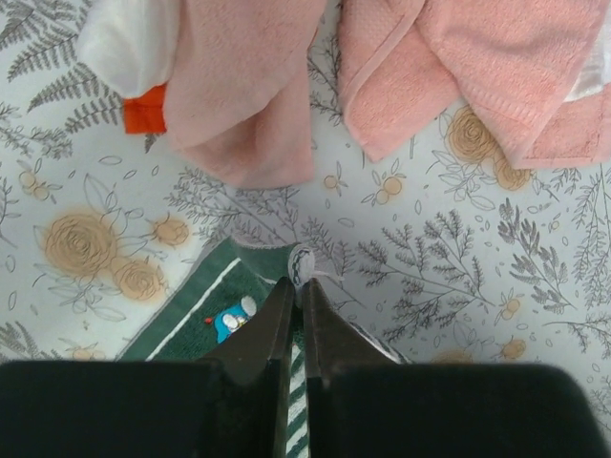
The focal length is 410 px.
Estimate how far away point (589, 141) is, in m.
0.28
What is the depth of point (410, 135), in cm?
26.5
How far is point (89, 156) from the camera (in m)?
0.24
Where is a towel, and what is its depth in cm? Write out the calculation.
Pixel: (510, 48)
Edge pixels: (342, 81), (574, 81)
Size in pixels = 574 - 342 = 232 px
Actual size ~ 12.7 cm
Depth = focal length * actual size / size in pixels = 410 * 12.7 / 232 = 22.4 cm
